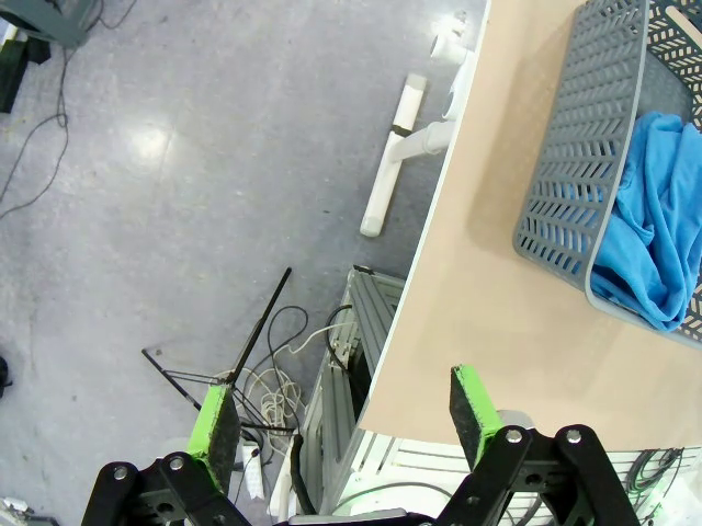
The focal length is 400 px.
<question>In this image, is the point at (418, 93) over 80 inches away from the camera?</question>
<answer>No.</answer>
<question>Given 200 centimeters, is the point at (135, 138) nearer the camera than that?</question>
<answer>Yes.</answer>
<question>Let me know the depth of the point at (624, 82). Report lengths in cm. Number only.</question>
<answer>21.2</answer>
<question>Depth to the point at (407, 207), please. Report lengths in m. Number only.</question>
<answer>1.214</answer>
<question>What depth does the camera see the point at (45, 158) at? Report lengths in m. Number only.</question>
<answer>1.065</answer>
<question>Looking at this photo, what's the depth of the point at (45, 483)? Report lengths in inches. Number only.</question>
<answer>53.6</answer>
